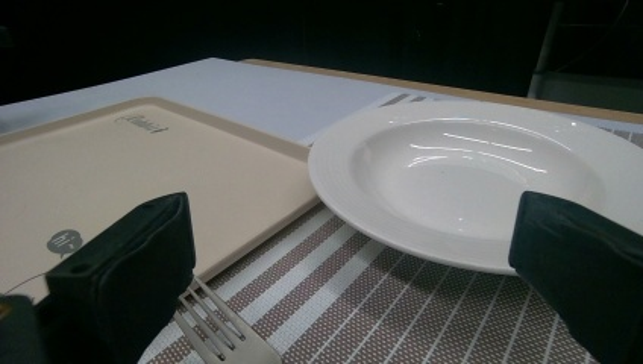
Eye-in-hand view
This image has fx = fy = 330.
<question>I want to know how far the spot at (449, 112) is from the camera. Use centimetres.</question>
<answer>roughly 29.5 cm</answer>
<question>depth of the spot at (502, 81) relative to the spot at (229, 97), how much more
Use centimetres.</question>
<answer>roughly 95.4 cm</answer>
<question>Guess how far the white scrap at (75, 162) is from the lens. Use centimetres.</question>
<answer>not in view</answer>
